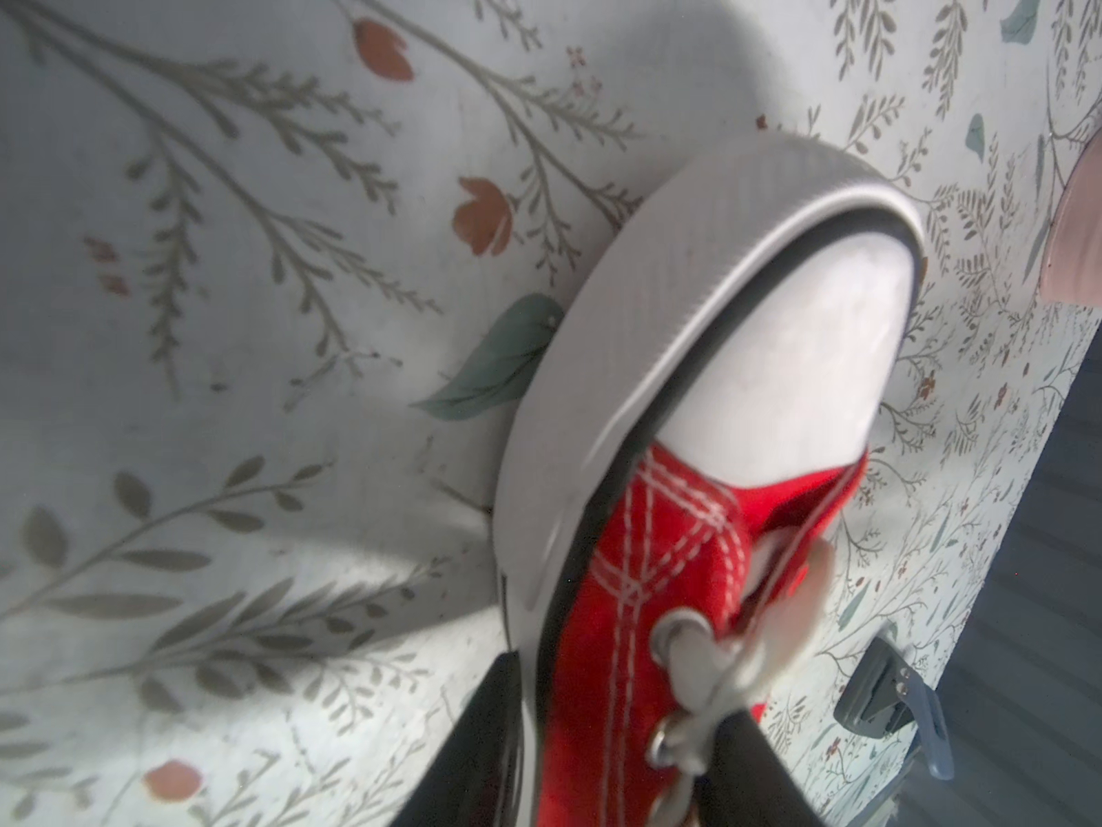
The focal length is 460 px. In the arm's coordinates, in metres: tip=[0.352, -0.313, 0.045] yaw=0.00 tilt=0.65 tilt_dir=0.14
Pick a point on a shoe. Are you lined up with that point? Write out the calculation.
Shoe: pixel (682, 466)
Spot straight below the gripper: (601, 676)
Gap right in the image ≈ 0.009 m
Gap up in the image ≈ 0.047 m
Image right, in the arm's axes = (cos(yaw), sin(yaw)) = (cos(0.00), sin(0.00)) = (1.000, 0.000)
Image up, in the arm's axes = (-sin(yaw), cos(yaw)) = (0.000, 1.000)
Move = gap right × image right + gap up × image up = 0.009 × (1.000, 0.000) + 0.047 × (0.000, 1.000) = (0.009, 0.047) m
New position = tip + move = (0.352, -0.313) + (0.009, 0.047) = (0.361, -0.266) m
Length of the move = √(0.009² + 0.047²) = 0.048 m
Lined up (within 0.02 m)? 0.048 ≥ 0.02, so no
